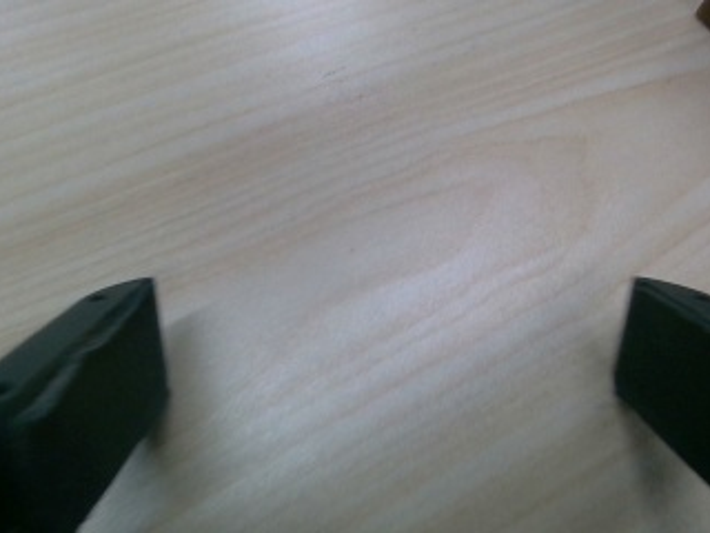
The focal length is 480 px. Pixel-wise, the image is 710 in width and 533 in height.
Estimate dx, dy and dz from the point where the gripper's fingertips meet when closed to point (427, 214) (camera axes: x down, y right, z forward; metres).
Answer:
(-0.020, 0.011, 0.003)

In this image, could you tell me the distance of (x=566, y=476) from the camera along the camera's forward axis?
3.72 inches

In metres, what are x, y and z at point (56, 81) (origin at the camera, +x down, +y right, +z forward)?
(-0.051, -0.082, 0.130)

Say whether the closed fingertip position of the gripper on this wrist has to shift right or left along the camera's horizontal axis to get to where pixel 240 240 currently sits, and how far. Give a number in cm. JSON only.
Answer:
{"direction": "left", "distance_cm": 3.3}

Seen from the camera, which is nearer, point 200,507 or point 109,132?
point 200,507

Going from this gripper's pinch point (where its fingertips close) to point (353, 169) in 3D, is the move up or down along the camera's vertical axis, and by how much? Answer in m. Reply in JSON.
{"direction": "up", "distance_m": 0.032}

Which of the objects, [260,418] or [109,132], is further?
[109,132]

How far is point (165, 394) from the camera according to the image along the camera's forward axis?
0.097 m

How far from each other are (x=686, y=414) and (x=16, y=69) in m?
0.175

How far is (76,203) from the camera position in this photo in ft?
0.378

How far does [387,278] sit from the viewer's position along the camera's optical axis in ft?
0.360

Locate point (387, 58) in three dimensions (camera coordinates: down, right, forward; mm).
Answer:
(-58, 9, 135)

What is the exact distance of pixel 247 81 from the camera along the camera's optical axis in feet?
0.431

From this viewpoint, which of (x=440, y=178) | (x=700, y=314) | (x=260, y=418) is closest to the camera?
(x=700, y=314)

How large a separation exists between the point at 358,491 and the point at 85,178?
98mm

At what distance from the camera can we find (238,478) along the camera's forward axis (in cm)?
9.2

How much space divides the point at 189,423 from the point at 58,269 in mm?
48

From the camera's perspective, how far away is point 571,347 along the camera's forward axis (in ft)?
0.343

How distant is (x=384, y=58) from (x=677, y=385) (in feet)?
0.347

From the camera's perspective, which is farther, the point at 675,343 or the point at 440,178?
the point at 440,178

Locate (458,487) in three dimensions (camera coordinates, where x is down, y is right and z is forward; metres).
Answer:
(0.043, 0.020, 0.093)

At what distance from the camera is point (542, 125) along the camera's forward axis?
5.04 inches

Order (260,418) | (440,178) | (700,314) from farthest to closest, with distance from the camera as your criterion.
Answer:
(440,178), (260,418), (700,314)

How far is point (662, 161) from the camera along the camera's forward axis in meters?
0.124

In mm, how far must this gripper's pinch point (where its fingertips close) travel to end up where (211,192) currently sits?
49

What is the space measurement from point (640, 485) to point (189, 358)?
0.307 feet

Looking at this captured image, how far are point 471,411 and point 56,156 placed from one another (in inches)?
4.62
